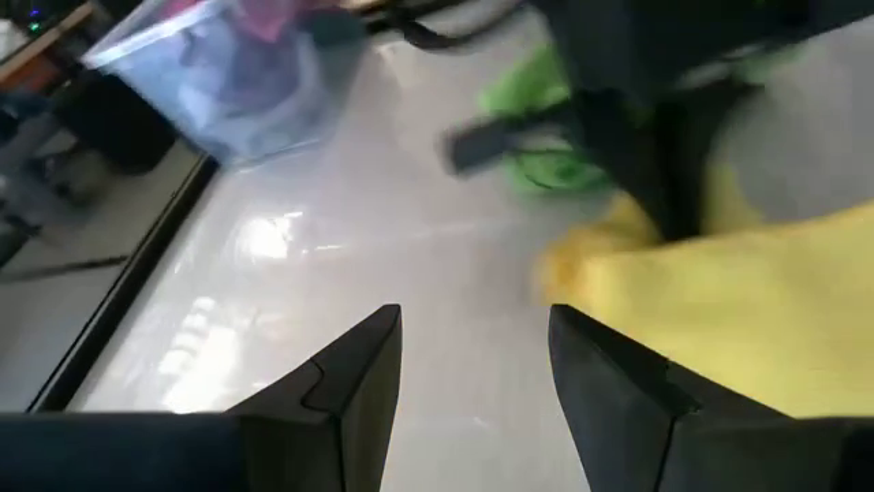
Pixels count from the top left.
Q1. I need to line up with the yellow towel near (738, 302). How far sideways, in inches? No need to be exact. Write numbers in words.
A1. Right by four inches.

